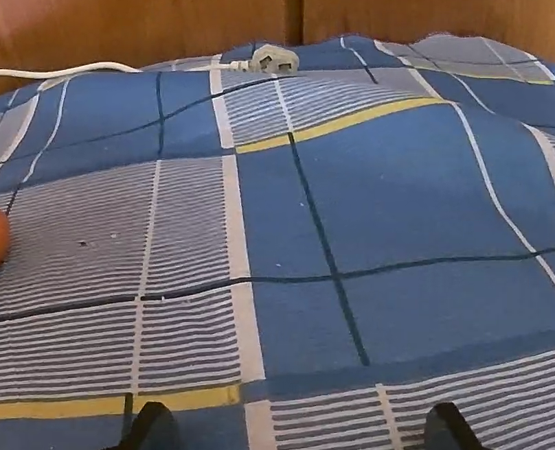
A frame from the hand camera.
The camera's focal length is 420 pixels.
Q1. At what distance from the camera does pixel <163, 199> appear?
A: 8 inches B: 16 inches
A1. A

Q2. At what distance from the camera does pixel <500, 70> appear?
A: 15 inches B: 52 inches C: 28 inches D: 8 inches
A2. A

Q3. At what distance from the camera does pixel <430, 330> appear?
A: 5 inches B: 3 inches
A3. A

